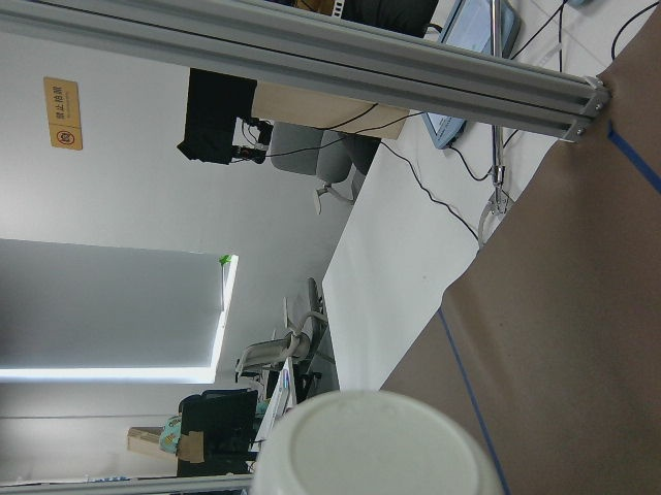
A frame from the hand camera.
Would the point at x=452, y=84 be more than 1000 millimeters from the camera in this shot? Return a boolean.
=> False
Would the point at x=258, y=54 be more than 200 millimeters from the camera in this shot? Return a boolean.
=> True
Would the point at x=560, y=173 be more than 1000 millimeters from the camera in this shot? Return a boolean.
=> False
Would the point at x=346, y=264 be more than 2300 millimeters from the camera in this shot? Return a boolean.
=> False
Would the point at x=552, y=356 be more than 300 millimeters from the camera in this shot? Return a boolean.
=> True
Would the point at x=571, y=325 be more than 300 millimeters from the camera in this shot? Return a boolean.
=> True
